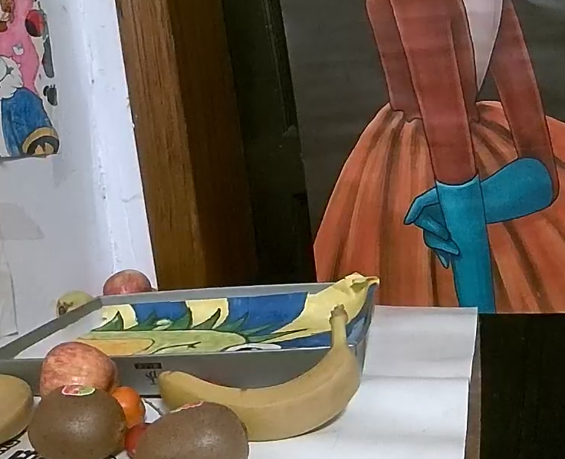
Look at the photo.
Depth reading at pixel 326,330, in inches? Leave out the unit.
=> 23.1
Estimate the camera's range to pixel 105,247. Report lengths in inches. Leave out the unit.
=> 32.0
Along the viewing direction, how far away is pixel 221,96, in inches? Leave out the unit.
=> 35.9
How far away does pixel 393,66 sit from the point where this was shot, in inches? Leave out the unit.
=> 35.6
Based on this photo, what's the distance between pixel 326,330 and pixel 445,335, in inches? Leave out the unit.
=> 4.9
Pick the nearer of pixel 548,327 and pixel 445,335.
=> pixel 445,335
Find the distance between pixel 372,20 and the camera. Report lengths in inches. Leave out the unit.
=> 35.5
